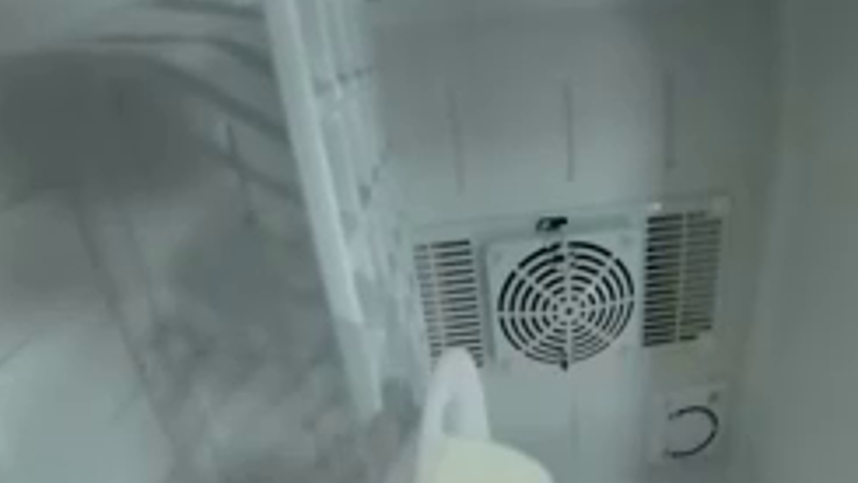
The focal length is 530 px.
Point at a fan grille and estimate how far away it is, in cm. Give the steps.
Pixel: (572, 299)
Opposite edges: (499, 304), (635, 304)
Size in the image = 635 − 499 = 136 px
True size ≈ 8.1 cm
Depth = focal length × true size / size in the image = 530 × 8.1 / 136 = 31.6 cm
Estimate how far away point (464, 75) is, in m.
0.26
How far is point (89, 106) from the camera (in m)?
0.25
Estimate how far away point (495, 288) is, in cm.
29.6
